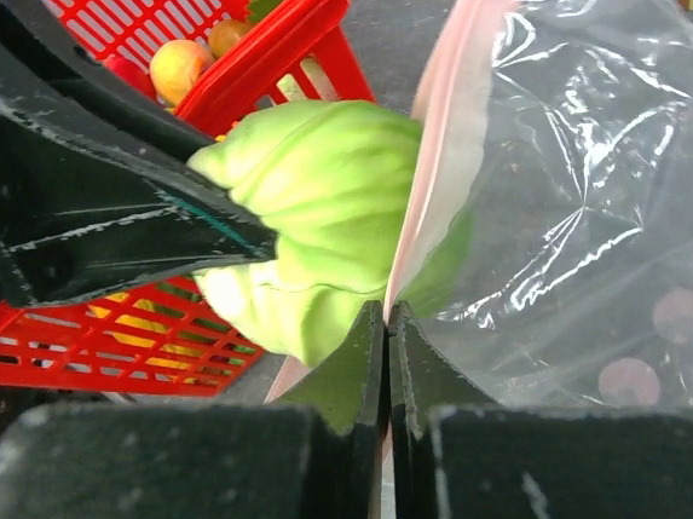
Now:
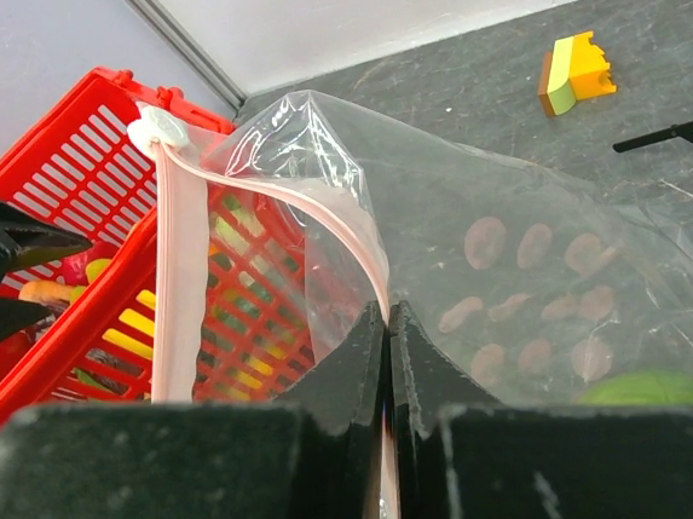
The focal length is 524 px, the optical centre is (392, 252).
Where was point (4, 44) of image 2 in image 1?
out of view
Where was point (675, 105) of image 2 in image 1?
out of view
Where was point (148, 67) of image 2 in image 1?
out of view
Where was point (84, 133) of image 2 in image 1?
out of view
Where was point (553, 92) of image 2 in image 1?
out of view
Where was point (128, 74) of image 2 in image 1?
out of view
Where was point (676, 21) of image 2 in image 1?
out of view
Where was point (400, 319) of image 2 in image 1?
on the gripper
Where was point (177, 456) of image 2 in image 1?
on the gripper
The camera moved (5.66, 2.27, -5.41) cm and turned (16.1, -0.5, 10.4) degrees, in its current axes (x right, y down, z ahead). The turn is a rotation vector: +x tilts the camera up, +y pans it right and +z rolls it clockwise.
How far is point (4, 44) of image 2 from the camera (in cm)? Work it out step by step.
Match in image 1: out of view, so can't triangulate
Estimated depth ≈ 71.5 cm
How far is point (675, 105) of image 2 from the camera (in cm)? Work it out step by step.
Match in image 1: out of view, so can't triangulate
Estimated depth ≈ 46.1 cm
